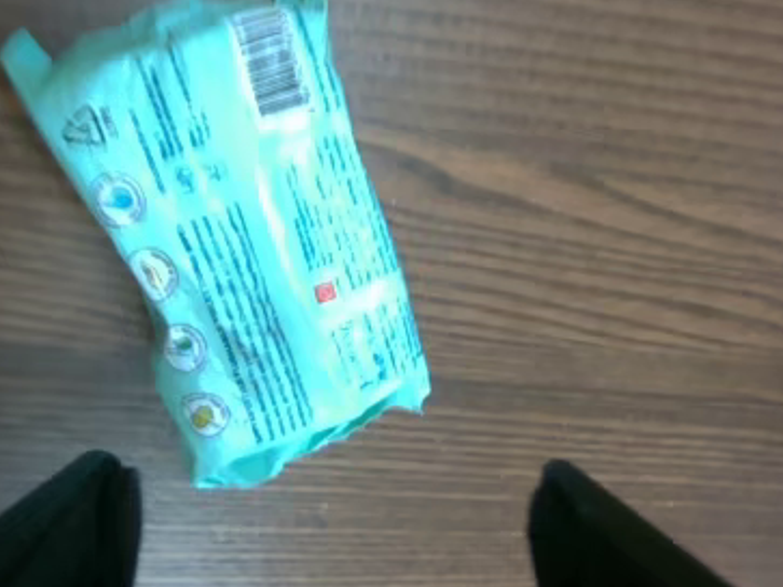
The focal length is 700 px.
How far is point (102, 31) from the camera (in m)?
0.175
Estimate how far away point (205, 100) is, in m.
0.166
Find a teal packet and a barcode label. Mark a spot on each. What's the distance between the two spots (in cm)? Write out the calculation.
Teal packet: pixel (186, 108), depth ≈ 16.5 cm
Barcode label: pixel (264, 29), depth ≈ 17.0 cm
Difference across the image ≈ 2.7 cm
Depth difference = 17.0 - 16.5 = 0.5 cm
Distance = √(difference across the image² + depth difference²) = √(2.7² + 0.5²) = 2.7 cm
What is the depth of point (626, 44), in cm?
22.8
